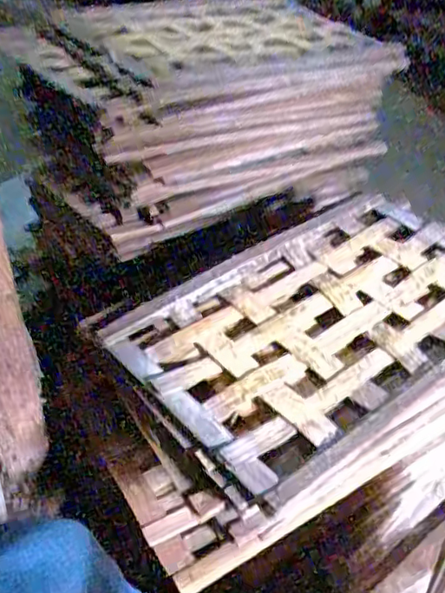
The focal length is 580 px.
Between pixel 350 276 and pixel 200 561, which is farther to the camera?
pixel 350 276

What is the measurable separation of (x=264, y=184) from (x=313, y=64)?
8.69 inches

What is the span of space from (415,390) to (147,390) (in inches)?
12.26

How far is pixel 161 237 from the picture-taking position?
1010mm

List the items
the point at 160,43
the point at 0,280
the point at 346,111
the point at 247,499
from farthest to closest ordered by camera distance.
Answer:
the point at 346,111 > the point at 160,43 > the point at 0,280 > the point at 247,499

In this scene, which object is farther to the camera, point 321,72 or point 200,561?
point 321,72

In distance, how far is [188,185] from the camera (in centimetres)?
95.2

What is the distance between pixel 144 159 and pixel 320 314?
0.355 m

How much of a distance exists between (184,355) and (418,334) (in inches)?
11.96

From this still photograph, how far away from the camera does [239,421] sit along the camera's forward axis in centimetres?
64.0

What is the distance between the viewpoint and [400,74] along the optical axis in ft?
3.749

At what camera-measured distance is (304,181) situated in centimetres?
113.5

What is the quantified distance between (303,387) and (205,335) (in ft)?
0.475

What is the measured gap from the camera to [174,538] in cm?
67.8

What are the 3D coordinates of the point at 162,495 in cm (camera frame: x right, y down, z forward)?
(-7.6, 25.2, 72.7)

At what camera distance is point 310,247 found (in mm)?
882

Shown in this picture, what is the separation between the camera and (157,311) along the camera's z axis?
76.7 cm

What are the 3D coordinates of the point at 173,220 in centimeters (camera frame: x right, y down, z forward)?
(-8.3, -12.9, 100.1)

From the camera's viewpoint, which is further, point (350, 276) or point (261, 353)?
point (350, 276)

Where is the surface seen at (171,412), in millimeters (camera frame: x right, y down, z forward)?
(-57, 129, 645)

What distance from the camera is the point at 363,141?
118.8 centimetres

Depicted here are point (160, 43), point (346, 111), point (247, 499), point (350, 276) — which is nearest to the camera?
point (247, 499)

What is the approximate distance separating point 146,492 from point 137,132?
48.9 cm
